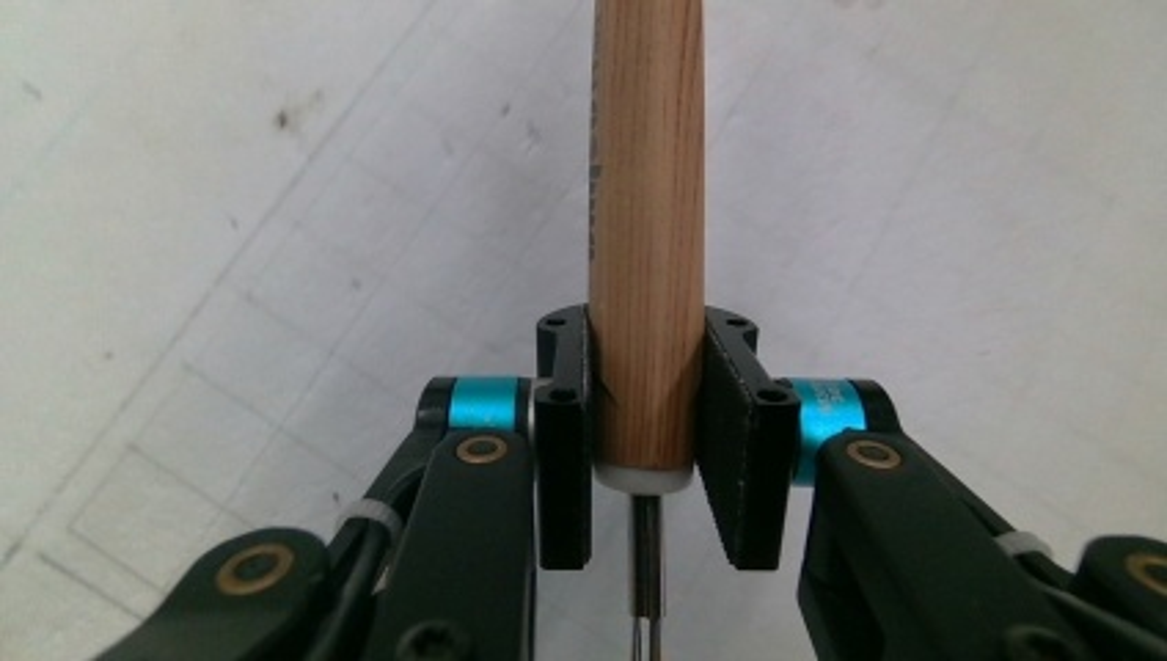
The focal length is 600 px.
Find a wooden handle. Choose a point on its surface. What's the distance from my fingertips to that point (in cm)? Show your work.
Where the fingertips would meet: pixel (634, 370), depth ≈ 11.4 cm
Wooden handle: pixel (645, 287), depth ≈ 8.8 cm
Ahead = object depth - fingertip depth = 8.8 - 11.4 = -2.6 cm
Right of the fingertips ≈ -0.1 cm
Down from the fingertips ≈ -1.4 cm
Total distance = √(ahead² + right² + down²) = √((-2.6)² + (-0.1)² + (-1.4)²) = 3.0 cm
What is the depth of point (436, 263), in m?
0.138
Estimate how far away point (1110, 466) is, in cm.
14.3
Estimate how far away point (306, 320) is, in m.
0.134
